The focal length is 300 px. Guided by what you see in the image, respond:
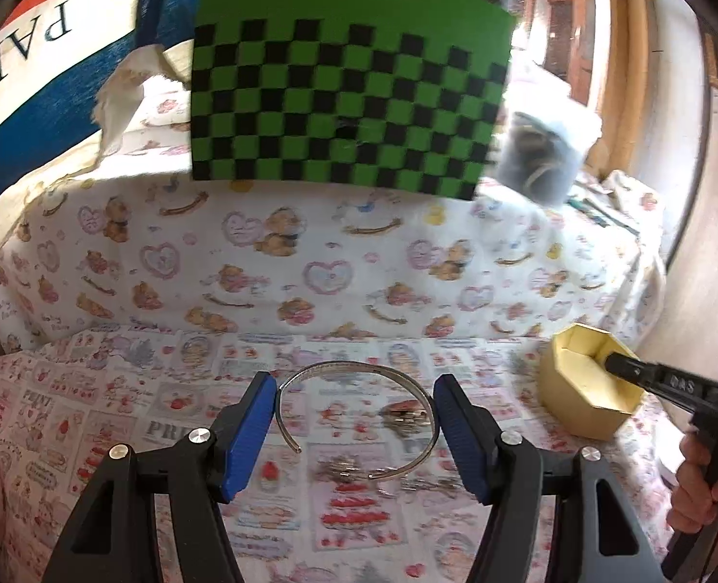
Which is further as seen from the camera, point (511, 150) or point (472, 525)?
point (511, 150)

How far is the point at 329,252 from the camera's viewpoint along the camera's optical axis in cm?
20.9

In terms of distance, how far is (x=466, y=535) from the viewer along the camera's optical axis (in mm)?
128

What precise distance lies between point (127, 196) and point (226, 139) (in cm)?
9.5

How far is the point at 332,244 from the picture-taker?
0.672 feet

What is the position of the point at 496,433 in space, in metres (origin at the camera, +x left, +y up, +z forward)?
(-0.041, -0.042, 0.075)

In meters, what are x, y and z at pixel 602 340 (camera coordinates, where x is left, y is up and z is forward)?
(-0.276, -0.052, 0.249)

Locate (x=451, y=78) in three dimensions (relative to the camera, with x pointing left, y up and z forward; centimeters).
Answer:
(-5.0, 11.4, 12.3)

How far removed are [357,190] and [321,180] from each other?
0.032 meters

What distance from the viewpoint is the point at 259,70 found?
0.110 metres

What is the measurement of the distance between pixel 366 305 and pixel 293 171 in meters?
0.128

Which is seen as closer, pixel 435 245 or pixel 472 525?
pixel 472 525

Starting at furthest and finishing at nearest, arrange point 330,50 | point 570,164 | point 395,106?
point 570,164
point 395,106
point 330,50

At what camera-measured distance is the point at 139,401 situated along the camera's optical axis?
16.1cm

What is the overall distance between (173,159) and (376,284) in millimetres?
188

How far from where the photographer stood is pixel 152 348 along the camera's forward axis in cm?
20.5

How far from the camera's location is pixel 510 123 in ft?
0.701

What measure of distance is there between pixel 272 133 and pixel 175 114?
0.177 metres

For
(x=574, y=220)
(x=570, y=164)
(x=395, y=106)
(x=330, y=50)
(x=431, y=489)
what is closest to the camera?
(x=330, y=50)

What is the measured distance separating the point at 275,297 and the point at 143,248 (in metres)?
0.113

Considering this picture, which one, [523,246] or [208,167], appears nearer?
[208,167]

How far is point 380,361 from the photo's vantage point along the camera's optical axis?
0.792 feet

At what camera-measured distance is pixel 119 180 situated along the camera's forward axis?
0.484 ft
